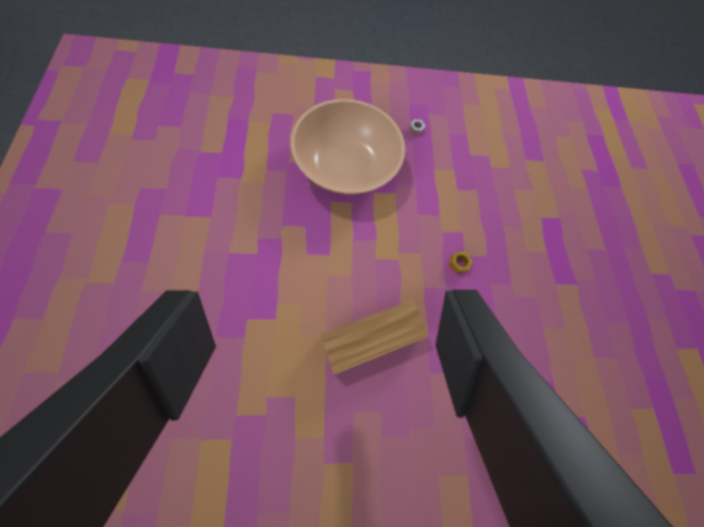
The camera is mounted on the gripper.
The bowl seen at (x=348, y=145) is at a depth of 0.279m.
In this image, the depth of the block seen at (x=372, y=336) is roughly 0.211m.
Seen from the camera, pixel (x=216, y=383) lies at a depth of 0.214m.
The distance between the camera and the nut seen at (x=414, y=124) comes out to 0.296m.
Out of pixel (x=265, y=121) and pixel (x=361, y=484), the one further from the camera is pixel (x=265, y=121).
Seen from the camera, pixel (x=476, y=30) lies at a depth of 1.369m.
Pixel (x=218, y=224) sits 0.249m from the camera.
